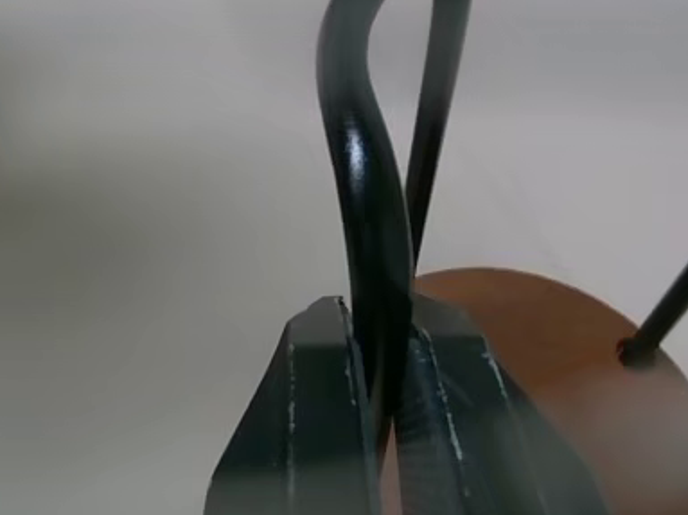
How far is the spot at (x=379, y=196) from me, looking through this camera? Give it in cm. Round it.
7 centimetres
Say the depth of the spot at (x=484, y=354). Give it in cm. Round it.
8 centimetres
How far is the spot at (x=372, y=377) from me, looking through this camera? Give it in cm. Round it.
8 centimetres
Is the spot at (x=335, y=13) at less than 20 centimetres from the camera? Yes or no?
yes
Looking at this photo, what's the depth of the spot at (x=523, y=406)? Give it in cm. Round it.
7 centimetres
